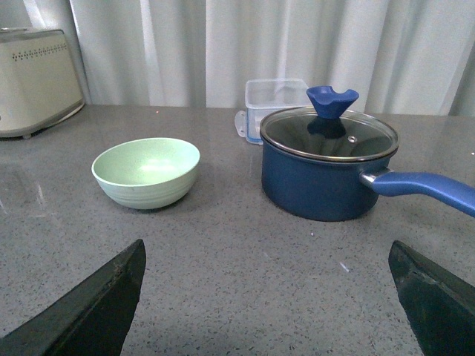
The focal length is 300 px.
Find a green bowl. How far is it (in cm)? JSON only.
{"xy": [145, 173], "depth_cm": 42.6}
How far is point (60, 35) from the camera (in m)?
0.639
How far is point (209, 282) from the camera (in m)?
0.274
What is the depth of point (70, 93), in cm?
68.0
